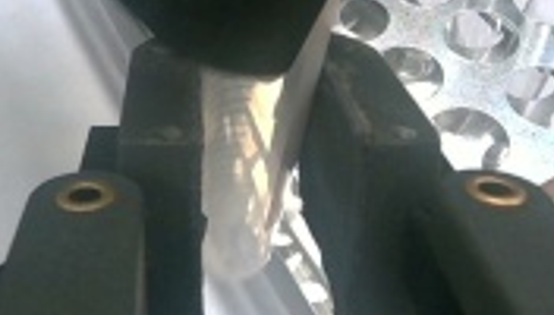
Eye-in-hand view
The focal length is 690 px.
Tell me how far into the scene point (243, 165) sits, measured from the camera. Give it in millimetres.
It's about 96 mm away.
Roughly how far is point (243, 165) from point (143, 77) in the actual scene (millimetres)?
Roughly 19 mm.
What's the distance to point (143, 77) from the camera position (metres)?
0.091 m, roughly.
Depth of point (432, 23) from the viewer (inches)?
Close to 7.2 in.
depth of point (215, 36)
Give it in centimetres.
Roughly 6.2 cm from the viewpoint.
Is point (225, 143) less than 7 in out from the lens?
yes
